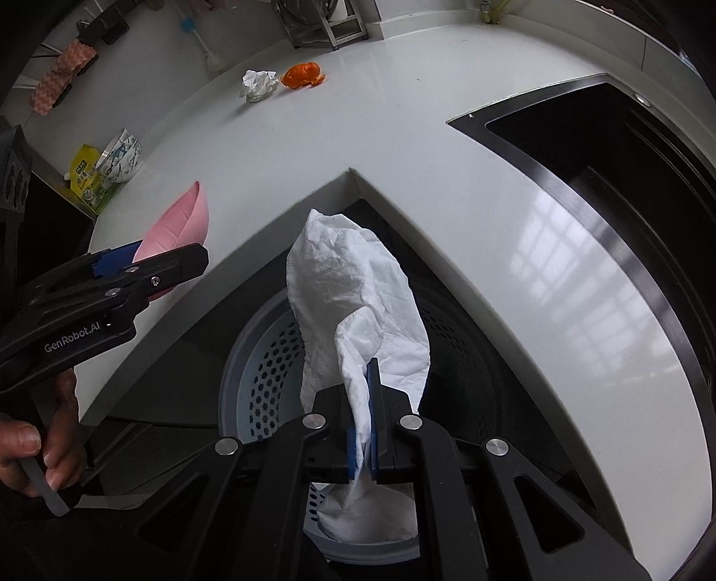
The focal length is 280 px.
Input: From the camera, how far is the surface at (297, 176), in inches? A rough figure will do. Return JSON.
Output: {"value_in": 8}
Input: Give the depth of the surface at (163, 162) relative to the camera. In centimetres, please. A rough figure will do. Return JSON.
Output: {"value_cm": 35}
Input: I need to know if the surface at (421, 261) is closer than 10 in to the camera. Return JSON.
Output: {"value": true}
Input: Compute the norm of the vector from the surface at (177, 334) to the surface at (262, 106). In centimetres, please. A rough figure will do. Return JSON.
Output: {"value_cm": 33}
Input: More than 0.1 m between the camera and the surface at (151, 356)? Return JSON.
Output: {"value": true}
